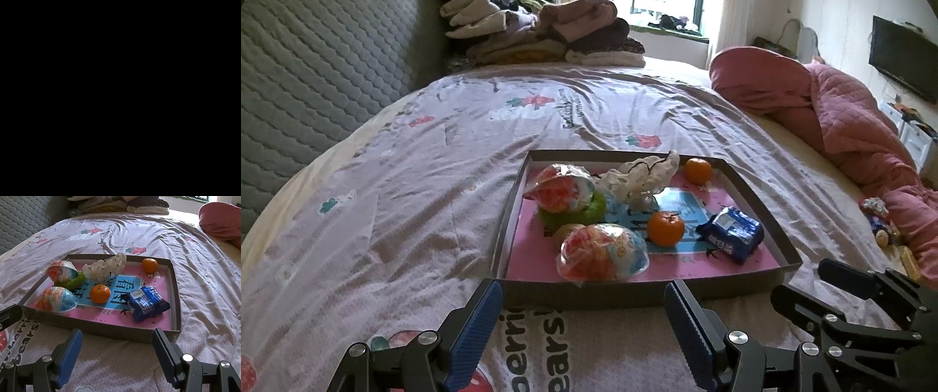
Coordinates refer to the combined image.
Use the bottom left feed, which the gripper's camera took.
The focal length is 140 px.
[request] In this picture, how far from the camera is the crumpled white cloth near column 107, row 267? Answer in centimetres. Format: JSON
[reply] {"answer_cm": 27.6}
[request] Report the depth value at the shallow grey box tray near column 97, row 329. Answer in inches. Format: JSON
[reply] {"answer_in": 7.6}
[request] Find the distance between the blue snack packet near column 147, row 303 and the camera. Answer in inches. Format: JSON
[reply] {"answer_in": 8.5}
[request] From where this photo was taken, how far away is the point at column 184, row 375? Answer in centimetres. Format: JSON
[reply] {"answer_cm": 6.3}
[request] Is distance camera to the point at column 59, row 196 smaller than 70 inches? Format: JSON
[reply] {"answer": true}
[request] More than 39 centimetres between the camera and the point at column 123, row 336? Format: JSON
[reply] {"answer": false}
